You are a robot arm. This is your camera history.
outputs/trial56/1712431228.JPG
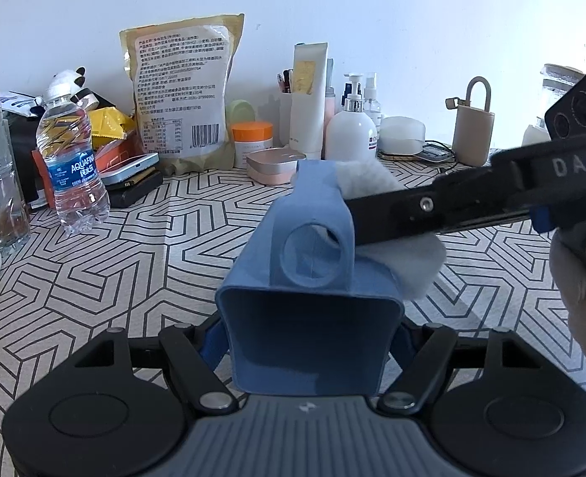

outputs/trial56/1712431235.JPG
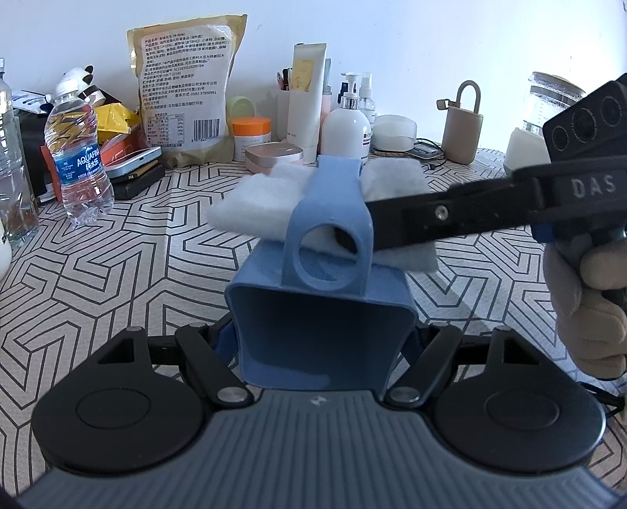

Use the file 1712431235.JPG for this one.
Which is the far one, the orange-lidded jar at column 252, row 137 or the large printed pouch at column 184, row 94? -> orange-lidded jar
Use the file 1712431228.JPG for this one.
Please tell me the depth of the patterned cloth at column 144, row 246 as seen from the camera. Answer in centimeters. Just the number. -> 26.0
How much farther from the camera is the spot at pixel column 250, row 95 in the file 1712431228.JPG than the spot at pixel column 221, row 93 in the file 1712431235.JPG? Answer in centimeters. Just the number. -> 15.1
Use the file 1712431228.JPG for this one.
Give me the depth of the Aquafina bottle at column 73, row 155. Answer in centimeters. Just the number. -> 24.3
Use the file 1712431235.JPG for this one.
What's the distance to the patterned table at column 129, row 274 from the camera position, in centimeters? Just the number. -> 19.7
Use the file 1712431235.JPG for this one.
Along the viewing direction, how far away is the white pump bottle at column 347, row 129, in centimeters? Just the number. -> 40.0
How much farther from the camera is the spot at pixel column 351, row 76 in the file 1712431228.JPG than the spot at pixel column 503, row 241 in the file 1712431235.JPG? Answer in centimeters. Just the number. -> 10.8
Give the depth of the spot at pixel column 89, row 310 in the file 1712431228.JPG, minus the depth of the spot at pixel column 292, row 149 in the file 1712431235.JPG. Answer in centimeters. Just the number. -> -19.9
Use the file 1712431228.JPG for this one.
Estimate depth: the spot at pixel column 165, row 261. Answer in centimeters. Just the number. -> 24.2
